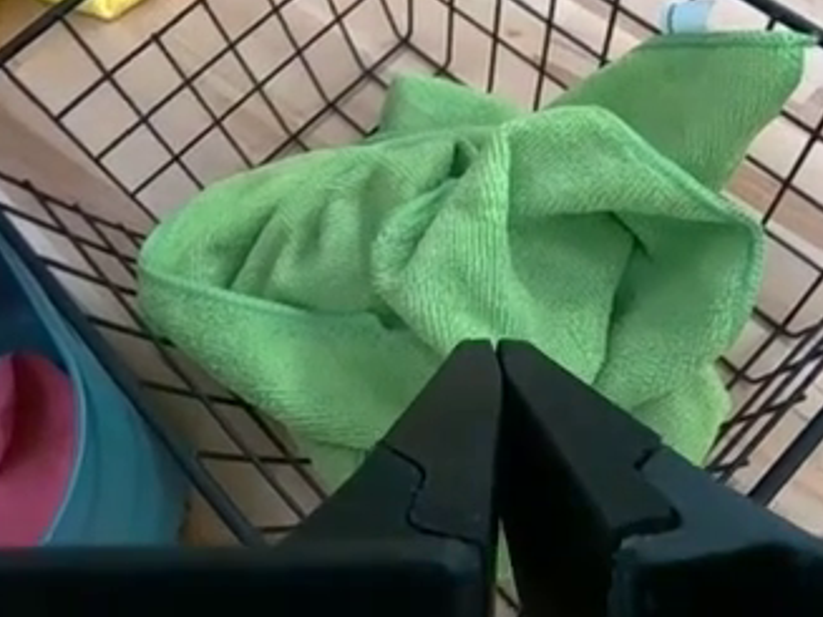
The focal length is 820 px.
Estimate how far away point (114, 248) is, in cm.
39.4
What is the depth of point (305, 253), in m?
0.290
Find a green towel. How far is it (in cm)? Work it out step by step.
Location: (461, 248)
Endpoints: (139, 268), (765, 225)
Apparent span = √((765 − 139)² + (268 − 225)²) = 627 px
Actual span ≈ 21.2 cm
Depth = focal length × actual span / apparent span = 820 × 21.2 / 627 = 27.7 cm
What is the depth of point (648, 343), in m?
0.257
